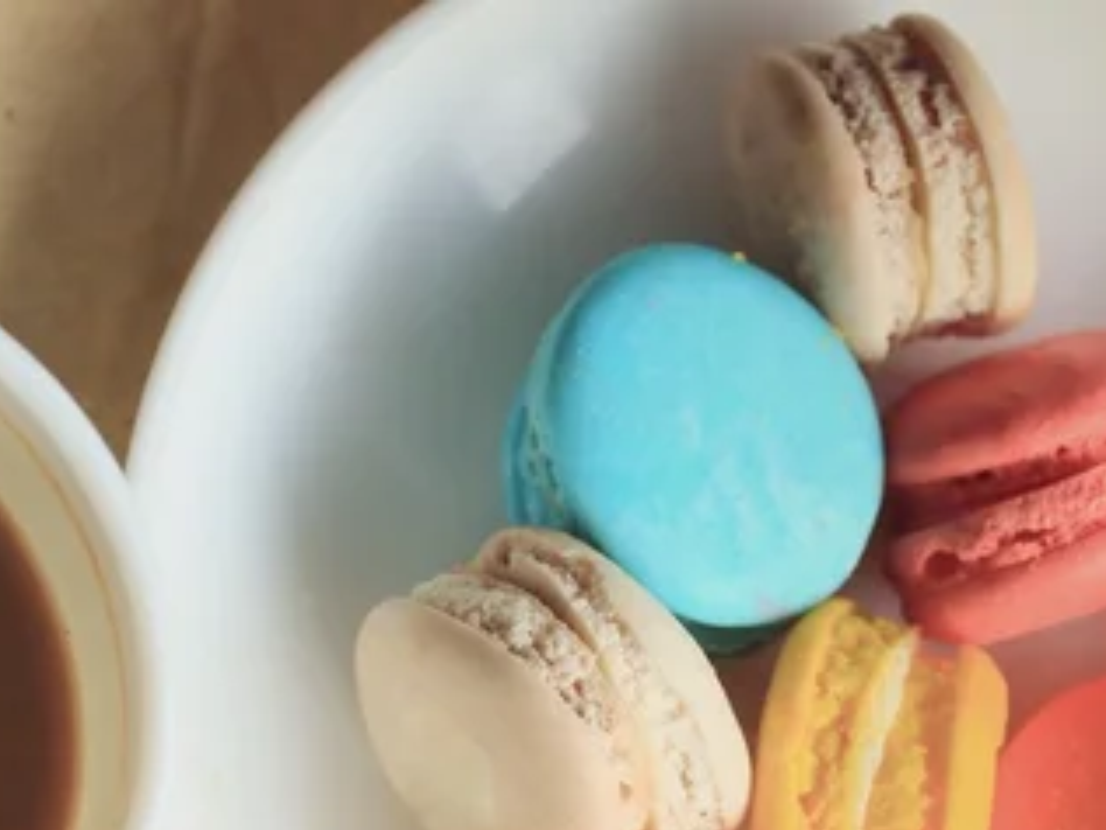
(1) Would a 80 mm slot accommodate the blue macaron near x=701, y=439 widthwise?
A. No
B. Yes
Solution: B
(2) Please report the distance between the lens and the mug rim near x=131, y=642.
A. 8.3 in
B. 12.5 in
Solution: B
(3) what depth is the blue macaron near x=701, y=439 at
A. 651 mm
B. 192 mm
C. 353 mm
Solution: C
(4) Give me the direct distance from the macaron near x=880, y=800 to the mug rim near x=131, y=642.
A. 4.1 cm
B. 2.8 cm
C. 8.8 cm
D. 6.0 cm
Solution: C
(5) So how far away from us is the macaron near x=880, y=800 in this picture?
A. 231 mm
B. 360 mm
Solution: B
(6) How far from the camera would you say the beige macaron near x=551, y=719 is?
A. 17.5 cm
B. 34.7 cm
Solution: B
